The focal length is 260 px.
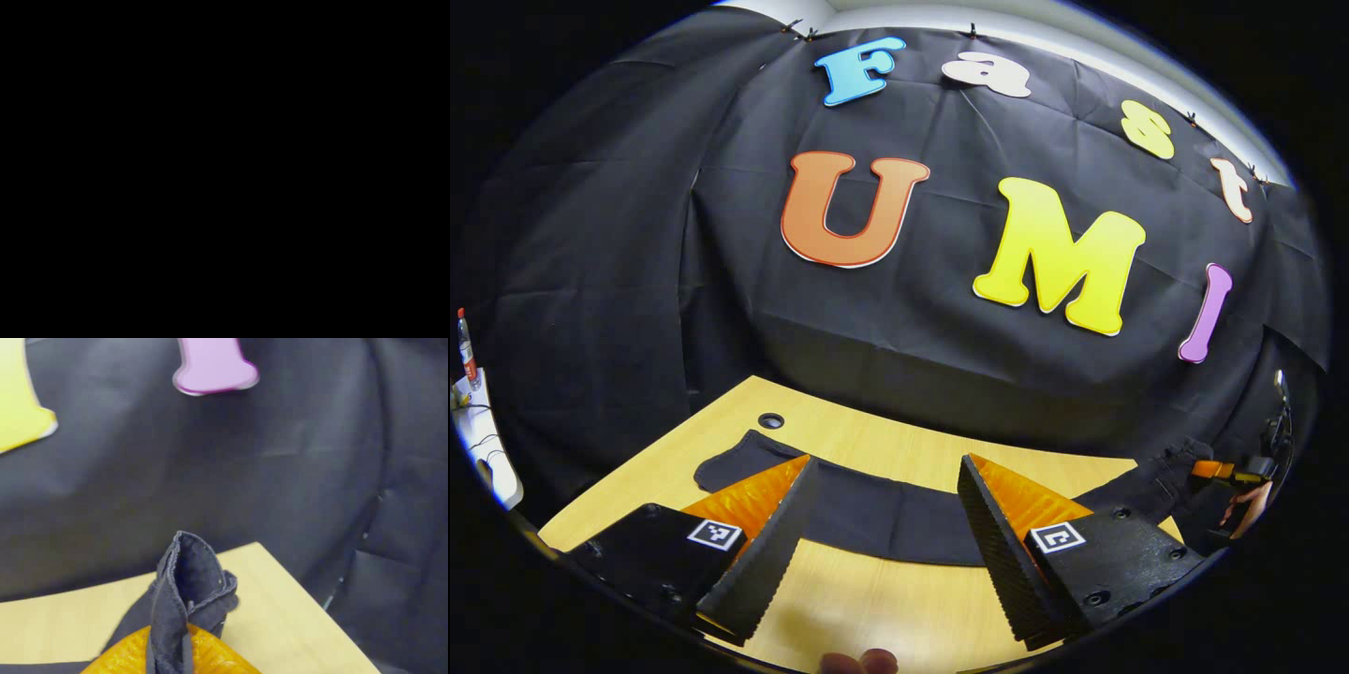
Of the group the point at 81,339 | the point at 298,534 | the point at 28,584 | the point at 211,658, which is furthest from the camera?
the point at 298,534

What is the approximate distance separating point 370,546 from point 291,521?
0.356 metres

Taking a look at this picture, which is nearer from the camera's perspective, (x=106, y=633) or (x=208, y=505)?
(x=106, y=633)

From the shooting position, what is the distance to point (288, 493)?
0.579 metres

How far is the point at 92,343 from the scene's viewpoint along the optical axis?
11.84 inches

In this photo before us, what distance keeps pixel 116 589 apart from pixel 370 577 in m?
0.782

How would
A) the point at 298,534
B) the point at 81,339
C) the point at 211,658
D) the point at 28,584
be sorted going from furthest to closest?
the point at 298,534, the point at 28,584, the point at 81,339, the point at 211,658

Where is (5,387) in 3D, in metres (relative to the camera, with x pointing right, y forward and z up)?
(-0.339, 0.263, 0.239)

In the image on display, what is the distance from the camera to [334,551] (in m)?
0.698

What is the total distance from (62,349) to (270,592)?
0.598m

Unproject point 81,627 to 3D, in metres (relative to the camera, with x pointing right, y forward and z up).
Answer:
(-0.245, 0.357, -0.249)

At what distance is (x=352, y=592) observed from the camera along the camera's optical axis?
2.606 feet

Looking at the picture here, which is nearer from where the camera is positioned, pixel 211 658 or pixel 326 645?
pixel 211 658

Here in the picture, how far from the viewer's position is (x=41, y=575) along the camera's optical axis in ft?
1.379

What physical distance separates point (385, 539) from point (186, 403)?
2.312 ft

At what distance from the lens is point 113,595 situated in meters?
0.442

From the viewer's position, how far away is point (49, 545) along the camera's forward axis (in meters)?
0.399

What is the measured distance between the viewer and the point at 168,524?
49.3 cm

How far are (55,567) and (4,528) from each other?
0.143 meters

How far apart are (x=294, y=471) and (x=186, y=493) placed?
0.256 meters

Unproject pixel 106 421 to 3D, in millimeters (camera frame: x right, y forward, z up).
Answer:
(-181, 360, 158)

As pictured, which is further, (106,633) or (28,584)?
(28,584)

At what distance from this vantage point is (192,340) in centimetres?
36.0
